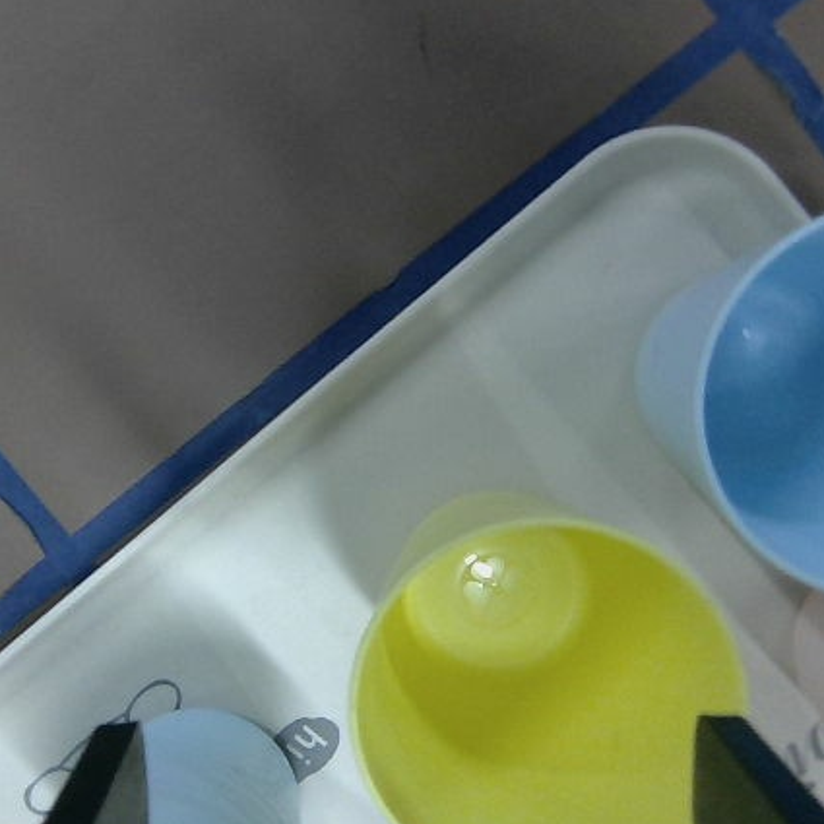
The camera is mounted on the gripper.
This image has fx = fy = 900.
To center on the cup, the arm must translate right.
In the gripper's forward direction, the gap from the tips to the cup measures 6.3 centimeters.
